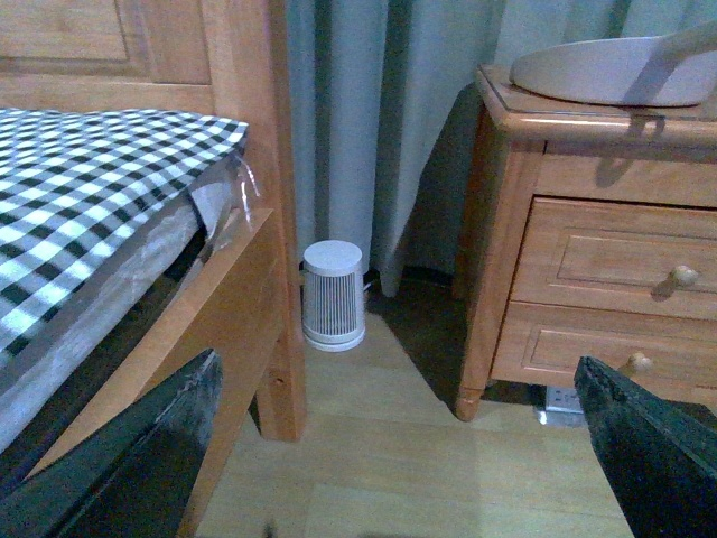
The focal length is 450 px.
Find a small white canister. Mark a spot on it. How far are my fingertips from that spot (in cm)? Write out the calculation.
Where the fingertips would meet: at (396, 369), depth ≈ 10.2 cm
Small white canister: at (333, 294), depth ≈ 83.2 cm
Ahead = object depth − fingertip depth = 83.2 − 10.2 = 73.0 cm
Right of the fingertips ≈ -5.4 cm
Down from the fingertips ≈ 1.4 cm
Straight-line distance = √(ahead² + right² + down²) = √(73.0² + (-5.4)² + 1.4²) = 73.2 cm
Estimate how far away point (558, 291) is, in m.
0.550
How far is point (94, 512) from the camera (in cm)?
6.1
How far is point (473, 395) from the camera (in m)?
0.681
